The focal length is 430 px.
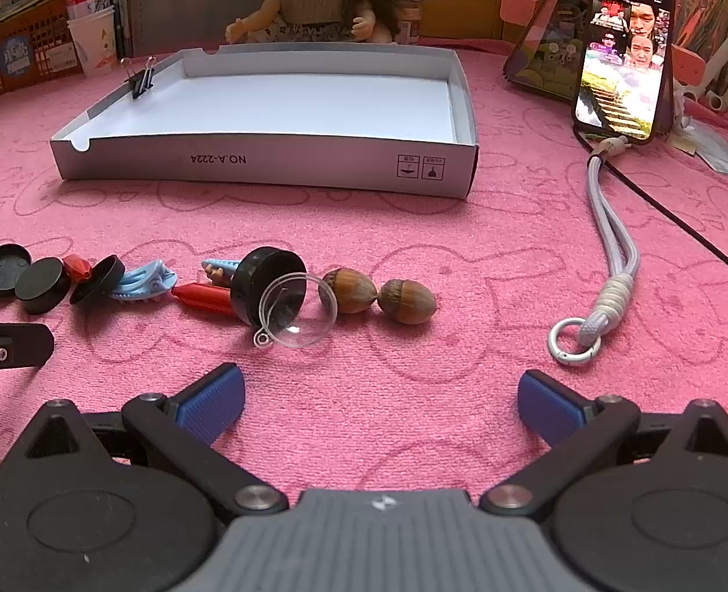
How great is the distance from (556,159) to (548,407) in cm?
23.4

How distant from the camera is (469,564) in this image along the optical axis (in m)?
0.04

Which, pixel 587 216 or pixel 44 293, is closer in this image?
pixel 44 293

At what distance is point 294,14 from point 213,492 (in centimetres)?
54.8

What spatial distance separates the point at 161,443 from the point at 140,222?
20.0 centimetres

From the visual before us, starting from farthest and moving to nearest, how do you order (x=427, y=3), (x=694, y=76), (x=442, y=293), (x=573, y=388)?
(x=427, y=3) > (x=694, y=76) > (x=442, y=293) > (x=573, y=388)

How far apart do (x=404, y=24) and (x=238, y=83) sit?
230 mm

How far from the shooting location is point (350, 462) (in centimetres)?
14.1

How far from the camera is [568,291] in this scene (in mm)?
195

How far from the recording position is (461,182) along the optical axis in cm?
23.7

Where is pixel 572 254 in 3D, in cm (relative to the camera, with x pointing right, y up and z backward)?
(11.2, 2.1, -21.5)

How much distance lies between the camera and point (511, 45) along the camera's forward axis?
494 mm

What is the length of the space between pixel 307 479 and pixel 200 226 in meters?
0.15

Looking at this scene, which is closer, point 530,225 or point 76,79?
point 530,225

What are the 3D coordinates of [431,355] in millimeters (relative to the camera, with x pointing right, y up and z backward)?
(27, -24, -172)

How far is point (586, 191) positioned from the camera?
25.9 centimetres

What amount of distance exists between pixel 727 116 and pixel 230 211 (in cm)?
63.1

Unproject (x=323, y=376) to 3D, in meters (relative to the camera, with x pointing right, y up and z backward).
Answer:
(-0.016, -0.031, -0.165)

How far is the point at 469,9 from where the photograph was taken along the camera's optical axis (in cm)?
48.2

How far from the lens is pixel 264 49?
0.40 metres

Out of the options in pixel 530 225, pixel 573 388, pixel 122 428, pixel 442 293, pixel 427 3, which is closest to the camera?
pixel 122 428

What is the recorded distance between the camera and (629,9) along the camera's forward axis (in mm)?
259

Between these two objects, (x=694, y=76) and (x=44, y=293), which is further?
(x=694, y=76)
